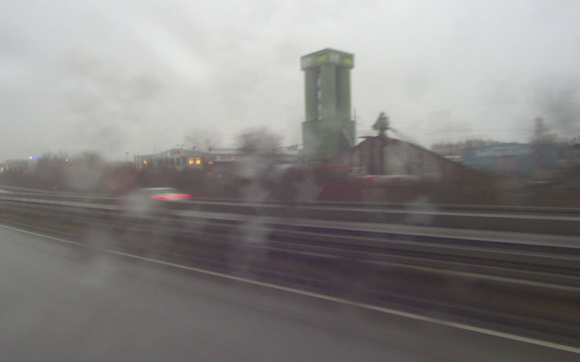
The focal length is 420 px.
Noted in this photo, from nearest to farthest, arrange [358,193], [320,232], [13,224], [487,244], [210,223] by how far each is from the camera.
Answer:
[487,244] → [320,232] → [210,223] → [13,224] → [358,193]

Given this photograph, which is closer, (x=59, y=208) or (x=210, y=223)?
(x=210, y=223)

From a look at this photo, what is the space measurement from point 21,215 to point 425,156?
62419 millimetres

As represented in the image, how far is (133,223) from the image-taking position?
36.2ft

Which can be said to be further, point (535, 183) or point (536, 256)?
point (535, 183)

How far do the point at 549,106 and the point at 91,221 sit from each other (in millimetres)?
19743

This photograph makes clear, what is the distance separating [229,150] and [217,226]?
34202 mm

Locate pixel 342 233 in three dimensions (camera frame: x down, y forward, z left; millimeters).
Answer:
(897, 7325, -922)

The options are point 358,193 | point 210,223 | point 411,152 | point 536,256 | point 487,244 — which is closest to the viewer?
point 536,256

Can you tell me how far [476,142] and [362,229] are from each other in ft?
55.7

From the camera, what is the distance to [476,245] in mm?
5835

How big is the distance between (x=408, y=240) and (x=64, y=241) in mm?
9781

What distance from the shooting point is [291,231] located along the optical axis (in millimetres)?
7551

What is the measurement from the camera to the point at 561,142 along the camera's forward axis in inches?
800

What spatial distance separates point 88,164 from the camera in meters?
63.6

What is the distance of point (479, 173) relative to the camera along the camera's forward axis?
22.4m

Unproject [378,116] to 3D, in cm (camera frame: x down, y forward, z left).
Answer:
(-1114, 7452, -1578)

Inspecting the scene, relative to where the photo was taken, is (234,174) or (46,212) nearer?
(46,212)

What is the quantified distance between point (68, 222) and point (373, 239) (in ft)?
42.5

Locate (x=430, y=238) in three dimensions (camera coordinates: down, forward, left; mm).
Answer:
(867, 6532, -2180)

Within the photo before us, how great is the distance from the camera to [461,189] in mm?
20663

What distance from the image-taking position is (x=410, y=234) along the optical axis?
22.2 feet

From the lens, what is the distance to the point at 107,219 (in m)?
12.1
